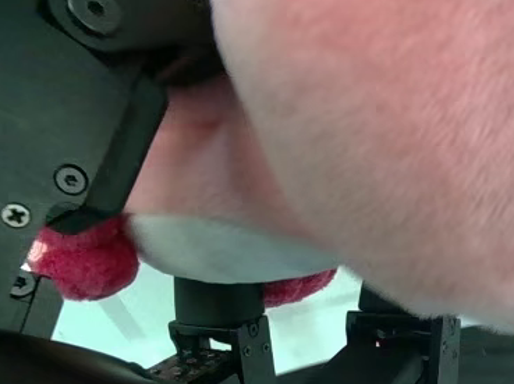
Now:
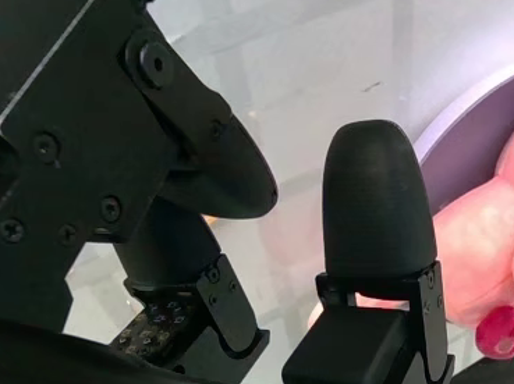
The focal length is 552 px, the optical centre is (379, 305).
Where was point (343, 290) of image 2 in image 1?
moved
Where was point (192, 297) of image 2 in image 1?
moved
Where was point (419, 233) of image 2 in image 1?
moved
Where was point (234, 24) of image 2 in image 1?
out of view
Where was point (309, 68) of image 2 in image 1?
out of view
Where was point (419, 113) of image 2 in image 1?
out of view
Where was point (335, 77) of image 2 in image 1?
out of view
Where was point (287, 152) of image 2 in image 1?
out of view
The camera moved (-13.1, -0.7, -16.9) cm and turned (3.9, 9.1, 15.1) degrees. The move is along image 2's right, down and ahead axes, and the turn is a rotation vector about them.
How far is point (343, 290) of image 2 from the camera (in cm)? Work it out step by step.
Match in image 1: it moved, so can't triangulate
Depth: about 14.1 cm
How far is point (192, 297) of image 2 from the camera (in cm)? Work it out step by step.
Match in image 1: it moved, so can't triangulate
Depth: about 12.9 cm
